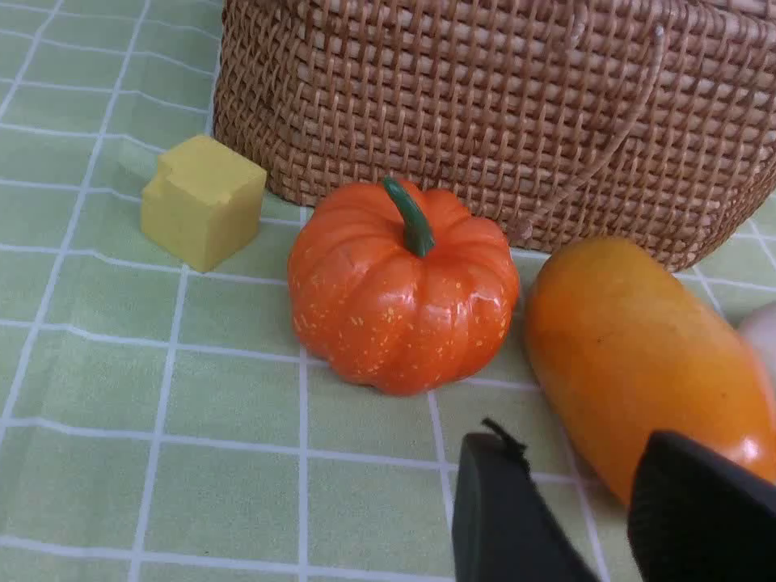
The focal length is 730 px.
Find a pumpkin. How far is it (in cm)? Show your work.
Position in the image: (400, 292)
Opposite edges: (289, 255), (510, 318)
Size in the image = √((510 - 289)² + (318 - 255)²) = 230 px
Physical size ≈ 7.8 cm
Distance from the camera = focal length · physical size / size in the image = 730 · 7.8 / 230 = 24.8 cm
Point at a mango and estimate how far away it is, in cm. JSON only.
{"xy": [642, 356], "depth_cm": 23.1}
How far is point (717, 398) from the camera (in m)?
0.214
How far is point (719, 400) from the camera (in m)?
0.214
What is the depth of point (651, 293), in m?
0.249
